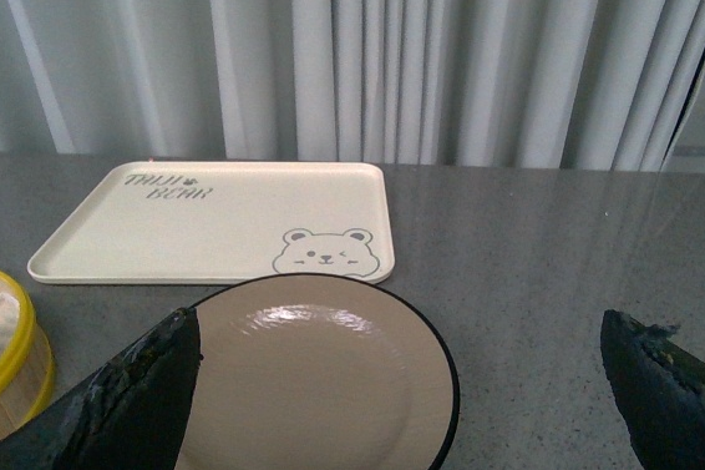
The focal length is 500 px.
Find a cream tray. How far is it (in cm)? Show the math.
Pixel: (218, 220)
Edge pixels: (62, 222), (390, 222)
Apparent span = 390 - 62 = 328 px
True span ≈ 38.1 cm
Depth = focal length × true span / apparent span = 500 × 38.1 / 328 = 58.1 cm
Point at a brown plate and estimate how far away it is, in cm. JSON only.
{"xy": [313, 408], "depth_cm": 35.3}
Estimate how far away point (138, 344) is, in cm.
8.4
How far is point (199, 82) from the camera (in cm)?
72.6
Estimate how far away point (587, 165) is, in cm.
73.7
